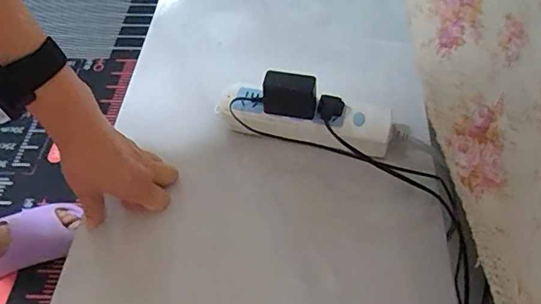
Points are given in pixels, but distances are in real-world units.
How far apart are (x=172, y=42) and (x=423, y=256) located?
421 mm

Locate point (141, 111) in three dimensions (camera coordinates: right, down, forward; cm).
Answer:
(-17.1, -5.4, 63.7)

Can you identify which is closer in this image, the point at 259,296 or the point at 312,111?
the point at 259,296

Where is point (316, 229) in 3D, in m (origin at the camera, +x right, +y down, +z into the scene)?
(0.046, 0.078, 0.470)

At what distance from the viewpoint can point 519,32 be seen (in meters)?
0.31

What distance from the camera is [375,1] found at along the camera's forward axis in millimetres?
692

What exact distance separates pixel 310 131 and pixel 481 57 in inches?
7.48

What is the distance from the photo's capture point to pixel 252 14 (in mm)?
678

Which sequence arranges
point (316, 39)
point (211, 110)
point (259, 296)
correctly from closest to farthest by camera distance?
point (259, 296), point (211, 110), point (316, 39)

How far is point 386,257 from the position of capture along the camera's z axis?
1.458 feet

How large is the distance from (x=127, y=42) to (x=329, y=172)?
3.098 ft

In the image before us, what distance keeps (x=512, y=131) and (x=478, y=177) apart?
52mm

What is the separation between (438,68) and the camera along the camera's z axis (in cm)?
42.2

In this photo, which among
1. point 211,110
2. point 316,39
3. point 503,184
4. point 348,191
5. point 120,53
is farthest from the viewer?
point 120,53

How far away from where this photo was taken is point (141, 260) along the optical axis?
1.515 ft

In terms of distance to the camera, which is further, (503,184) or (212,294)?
(212,294)

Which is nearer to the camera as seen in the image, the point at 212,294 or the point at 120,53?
the point at 212,294

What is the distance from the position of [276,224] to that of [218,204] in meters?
0.07

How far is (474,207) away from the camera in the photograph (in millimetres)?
364

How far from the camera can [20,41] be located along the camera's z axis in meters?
0.36

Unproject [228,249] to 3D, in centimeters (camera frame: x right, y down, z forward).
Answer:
(-4.1, 9.6, 46.7)

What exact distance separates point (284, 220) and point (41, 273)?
0.62m

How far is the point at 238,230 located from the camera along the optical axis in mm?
477
